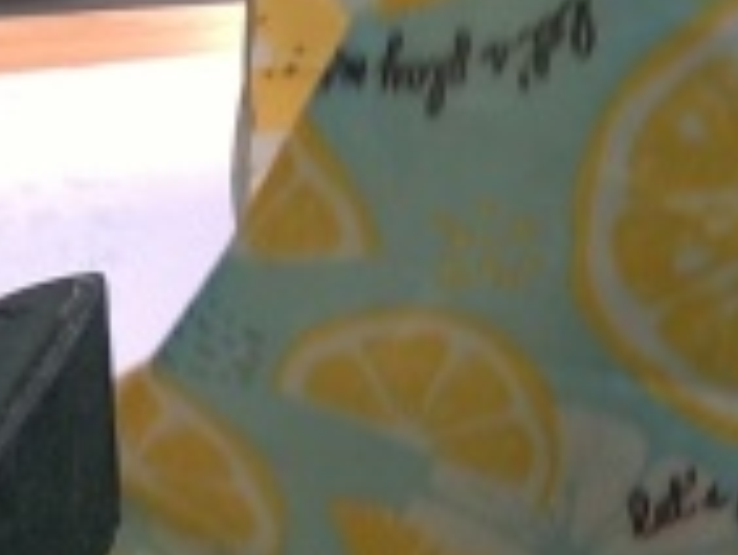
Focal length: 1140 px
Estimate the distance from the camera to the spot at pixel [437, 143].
around 13.9 cm
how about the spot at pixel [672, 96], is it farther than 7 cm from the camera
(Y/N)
Y
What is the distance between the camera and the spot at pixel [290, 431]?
around 15.2 cm
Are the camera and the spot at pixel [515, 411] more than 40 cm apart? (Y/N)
N
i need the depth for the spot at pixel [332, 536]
around 15.8 cm
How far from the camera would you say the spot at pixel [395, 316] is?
around 14.5 cm
